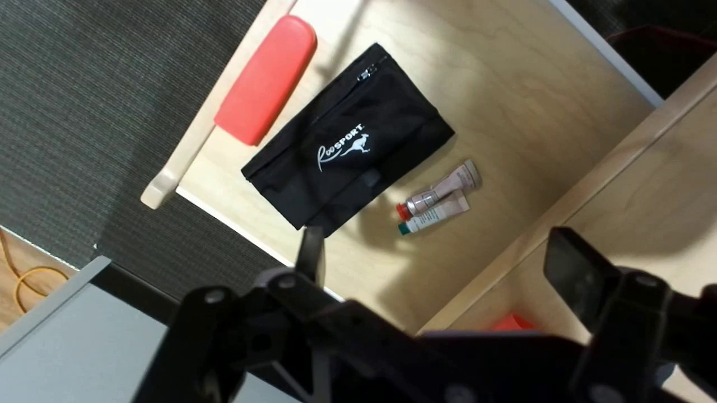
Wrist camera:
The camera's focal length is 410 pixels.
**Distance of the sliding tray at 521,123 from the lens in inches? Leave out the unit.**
14.0

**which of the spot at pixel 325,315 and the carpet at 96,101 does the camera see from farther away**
carpet at 96,101

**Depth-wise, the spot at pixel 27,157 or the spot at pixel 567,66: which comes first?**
spot at pixel 567,66

